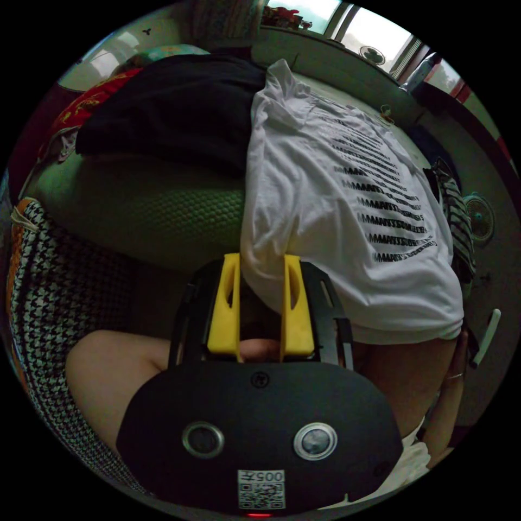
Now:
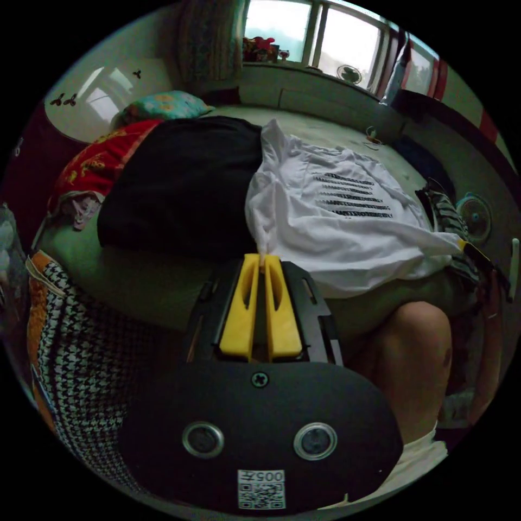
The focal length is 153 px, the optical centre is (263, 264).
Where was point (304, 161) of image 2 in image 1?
[310, 103]
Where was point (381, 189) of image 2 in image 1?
[390, 150]
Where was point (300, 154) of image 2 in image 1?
[307, 98]
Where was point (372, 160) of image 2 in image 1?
[383, 128]
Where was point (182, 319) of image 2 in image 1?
[143, 238]
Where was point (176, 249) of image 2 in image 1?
[149, 148]
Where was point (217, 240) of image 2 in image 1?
[198, 139]
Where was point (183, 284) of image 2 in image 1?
[150, 191]
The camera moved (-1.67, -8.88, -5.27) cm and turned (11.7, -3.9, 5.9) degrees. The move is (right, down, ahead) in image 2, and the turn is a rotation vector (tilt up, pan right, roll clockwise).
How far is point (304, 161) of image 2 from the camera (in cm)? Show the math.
Same point in image 1: (310, 103)
Lens distortion: too large to triangulate
Depth by eye ~ 41.8 cm
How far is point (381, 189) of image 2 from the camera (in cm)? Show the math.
Same point in image 1: (390, 150)
Lens distortion: too large to triangulate
Depth by eye ~ 43.1 cm
